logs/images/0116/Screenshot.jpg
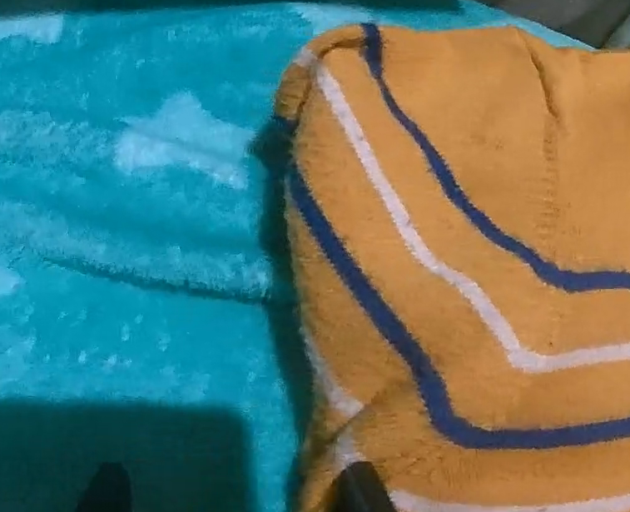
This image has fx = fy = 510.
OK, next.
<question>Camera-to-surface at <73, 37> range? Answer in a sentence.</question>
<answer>It's about 18.8 cm away.</answer>
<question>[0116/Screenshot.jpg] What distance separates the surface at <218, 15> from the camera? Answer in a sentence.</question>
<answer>I'd say 20.7 cm.</answer>
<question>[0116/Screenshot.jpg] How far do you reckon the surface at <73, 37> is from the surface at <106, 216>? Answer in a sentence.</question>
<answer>I'd say 9.8 cm.</answer>
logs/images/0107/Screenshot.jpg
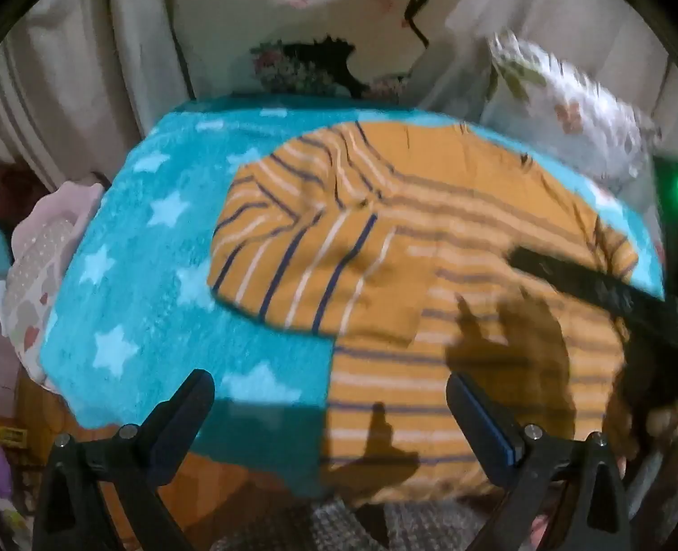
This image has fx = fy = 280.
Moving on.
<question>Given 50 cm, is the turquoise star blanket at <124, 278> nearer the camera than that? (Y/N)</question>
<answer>Y</answer>
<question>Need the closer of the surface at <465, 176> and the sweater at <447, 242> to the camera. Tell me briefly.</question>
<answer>The sweater at <447, 242>, by the look of it.</answer>
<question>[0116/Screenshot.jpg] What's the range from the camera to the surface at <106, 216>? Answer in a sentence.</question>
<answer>Its depth is about 15.1 cm.</answer>
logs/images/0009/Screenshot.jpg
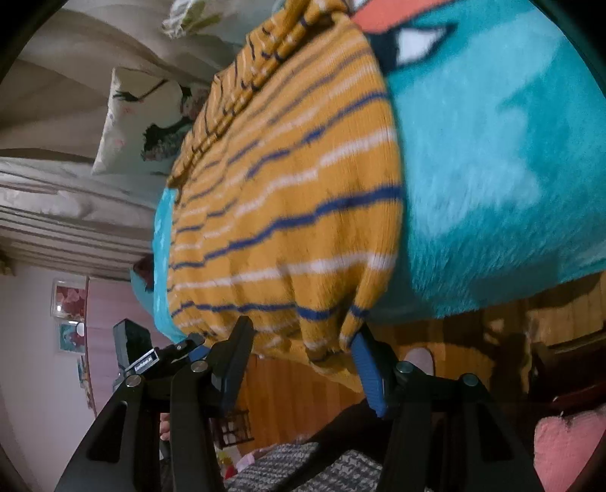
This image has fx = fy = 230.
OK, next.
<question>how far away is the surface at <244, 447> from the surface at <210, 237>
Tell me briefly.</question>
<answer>approx 216.2 cm</answer>
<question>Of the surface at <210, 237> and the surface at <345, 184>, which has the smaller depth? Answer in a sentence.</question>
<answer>It looks like the surface at <345, 184> is nearer.</answer>
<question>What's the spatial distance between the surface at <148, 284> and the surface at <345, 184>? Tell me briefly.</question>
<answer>~156.5 cm</answer>
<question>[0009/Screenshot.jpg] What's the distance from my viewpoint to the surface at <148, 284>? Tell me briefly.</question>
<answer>Somewhere near 127.6 cm.</answer>
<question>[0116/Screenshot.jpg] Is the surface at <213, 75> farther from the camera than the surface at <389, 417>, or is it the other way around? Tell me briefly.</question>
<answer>The surface at <213, 75>.</answer>
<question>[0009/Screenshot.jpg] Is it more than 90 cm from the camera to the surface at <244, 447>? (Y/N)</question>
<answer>Y</answer>
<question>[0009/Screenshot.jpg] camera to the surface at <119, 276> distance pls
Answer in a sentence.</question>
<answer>The camera is 147.3 cm from the surface at <119, 276>.</answer>
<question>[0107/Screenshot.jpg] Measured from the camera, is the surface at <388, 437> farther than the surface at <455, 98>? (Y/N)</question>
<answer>N</answer>
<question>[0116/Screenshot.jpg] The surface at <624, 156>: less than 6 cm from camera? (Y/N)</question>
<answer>N</answer>
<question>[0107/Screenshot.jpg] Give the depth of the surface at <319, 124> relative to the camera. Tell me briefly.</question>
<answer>About 37.5 cm.</answer>
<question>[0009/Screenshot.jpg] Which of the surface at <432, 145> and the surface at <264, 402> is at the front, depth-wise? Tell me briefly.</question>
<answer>the surface at <432, 145></answer>
